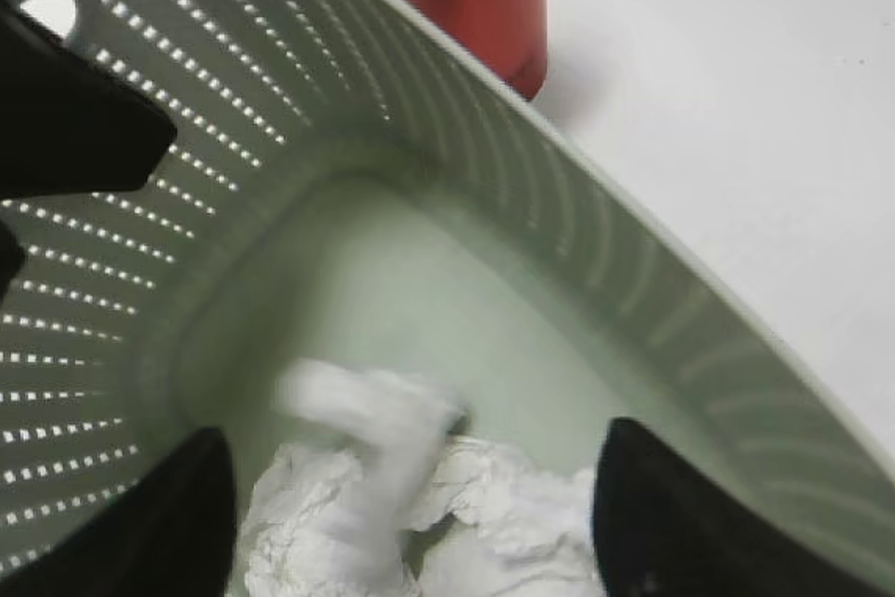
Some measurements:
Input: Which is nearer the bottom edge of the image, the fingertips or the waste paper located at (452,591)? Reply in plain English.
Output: The waste paper located at (452,591) is nearer the bottom of the image than the fingertips.
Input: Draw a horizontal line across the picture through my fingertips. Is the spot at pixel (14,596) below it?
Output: Yes.
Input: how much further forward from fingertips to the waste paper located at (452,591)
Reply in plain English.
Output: In the pointing direction, the distance still to close between the jaws and the waste paper located at (452,591) is 3.3 in.
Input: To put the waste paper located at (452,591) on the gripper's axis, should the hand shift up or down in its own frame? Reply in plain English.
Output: In the tool frame, pointing straight at the waste paper located at (452,591) requires the gripper to move down.
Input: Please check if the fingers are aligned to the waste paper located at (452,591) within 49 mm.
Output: No
